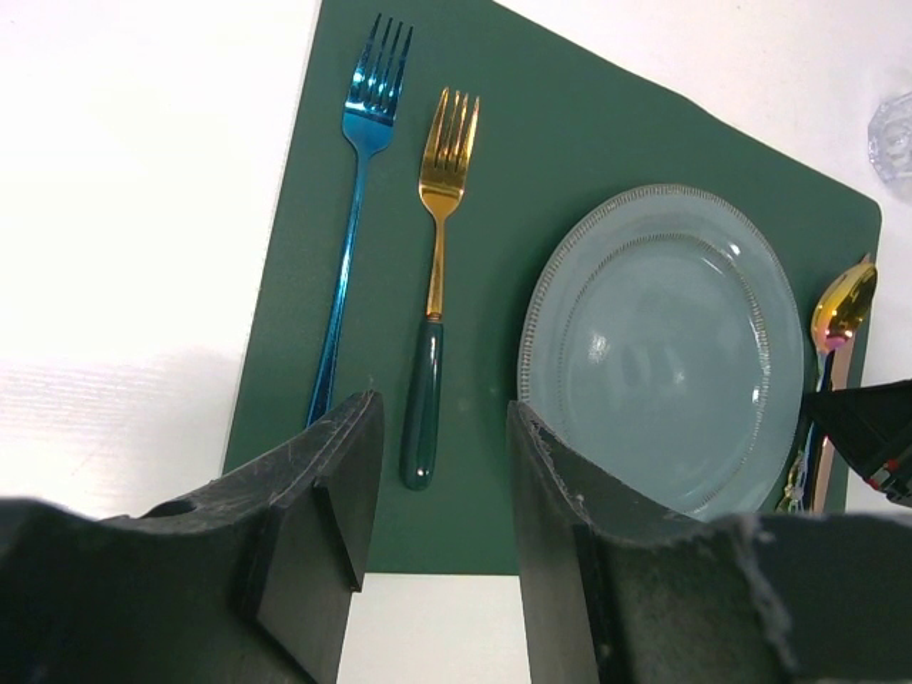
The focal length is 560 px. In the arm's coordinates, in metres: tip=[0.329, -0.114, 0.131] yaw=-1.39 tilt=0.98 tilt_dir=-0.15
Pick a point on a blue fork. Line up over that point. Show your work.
Blue fork: pixel (368, 117)
Going straight down, the gripper lands at: (341, 383)
Gap right in the picture ≈ 0.010 m
Gap up in the picture ≈ 0.124 m
Picture right, in the arm's axes = (cos(yaw), sin(yaw)) = (cos(-1.39), sin(-1.39)) = (0.180, -0.984)
Picture up, in the arm's axes = (-sin(yaw), cos(yaw)) = (0.984, 0.180)
Move = gap right × picture right + gap up × picture up = 0.010 × (0.180, -0.984) + 0.124 × (0.984, 0.180) = (0.124, 0.012) m
New position = tip + move = (0.329, -0.114) + (0.124, 0.012) = (0.453, -0.102) m
Distance to move = √(0.124² + 0.012²) = 0.125 m
Lined up before moving (within 0.02 m)? 0.125 ≥ 0.02, so no
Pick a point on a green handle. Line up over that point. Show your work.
Green handle: pixel (422, 409)
Going straight down, the gripper lands at: (341, 383)
Gap right in the picture ≈ 0.038 m
Gap up in the picture ≈ -0.013 m
Picture right, in the arm's axes = (cos(yaw), sin(yaw)) = (cos(-1.39), sin(-1.39)) = (0.180, -0.984)
Picture up, in the arm's axes = (-sin(yaw), cos(yaw)) = (0.984, 0.180)
Move = gap right × picture right + gap up × picture up = 0.038 × (0.180, -0.984) + (-0.013) × (0.984, 0.180) = (-0.006, -0.040) m
New position = tip + move = (0.329, -0.114) + (-0.006, -0.040) = (0.323, -0.154) m
Distance to move = √((-0.006)² + (-0.040)²) = 0.040 m
Lined up before moving (within 0.02 m)? 0.040 ≥ 0.02, so no
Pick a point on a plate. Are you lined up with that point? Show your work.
Plate: pixel (663, 345)
Going straight down, the gripper lands at: (341, 383)
Gap right in the picture ≈ 0.193 m
Gap up in the picture ≈ 0.020 m
Picture right, in the arm's axes = (cos(yaw), sin(yaw)) = (cos(-1.39), sin(-1.39)) = (0.180, -0.984)
Picture up, in the arm's axes = (-sin(yaw), cos(yaw)) = (0.984, 0.180)
Move = gap right × picture right + gap up × picture up = 0.193 × (0.180, -0.984) + 0.020 × (0.984, 0.180) = (0.054, -0.186) m
New position = tip + move = (0.329, -0.114) + (0.054, -0.186) = (0.383, -0.300) m
Distance to move = √(0.054² + (-0.186)²) = 0.194 m
Lined up (within 0.02 m)? 0.194 ≥ 0.02, so no
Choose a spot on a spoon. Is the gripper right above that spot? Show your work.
Spoon: pixel (844, 307)
Going straight down, the gripper lands at: (341, 383)
Gap right in the picture ≈ 0.358 m
Gap up in the picture ≈ 0.049 m
Picture right, in the arm's axes = (cos(yaw), sin(yaw)) = (cos(-1.39), sin(-1.39)) = (0.180, -0.984)
Picture up, in the arm's axes = (-sin(yaw), cos(yaw)) = (0.984, 0.180)
Move = gap right × picture right + gap up × picture up = 0.358 × (0.180, -0.984) + 0.049 × (0.984, 0.180) = (0.113, -0.343) m
New position = tip + move = (0.329, -0.114) + (0.113, -0.343) = (0.442, -0.457) m
Distance to move = √(0.113² + (-0.343)²) = 0.361 m
Lined up (within 0.02 m)? 0.361 ≥ 0.02, so no
